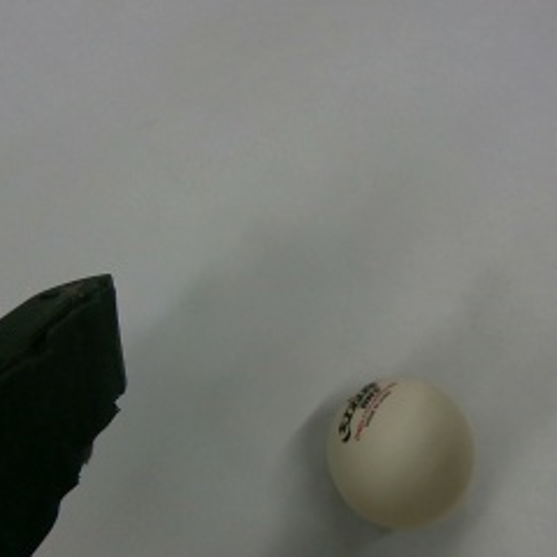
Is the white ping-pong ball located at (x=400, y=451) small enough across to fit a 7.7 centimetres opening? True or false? True
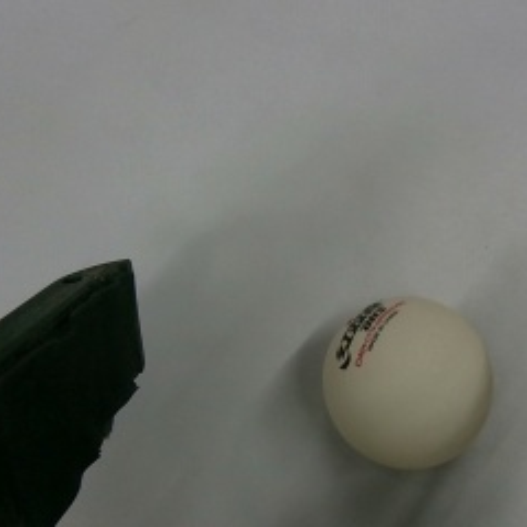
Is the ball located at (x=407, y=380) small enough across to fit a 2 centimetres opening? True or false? False
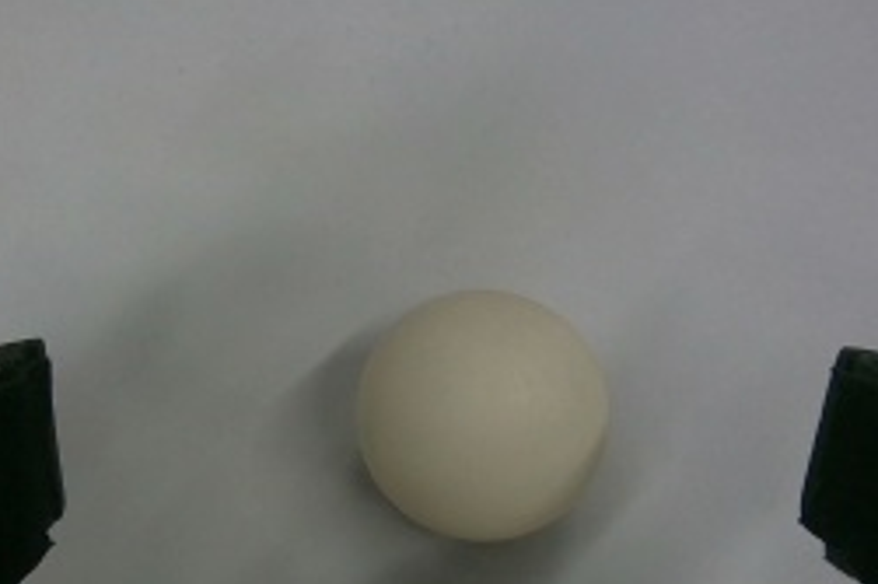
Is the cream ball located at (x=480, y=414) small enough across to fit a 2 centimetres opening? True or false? False
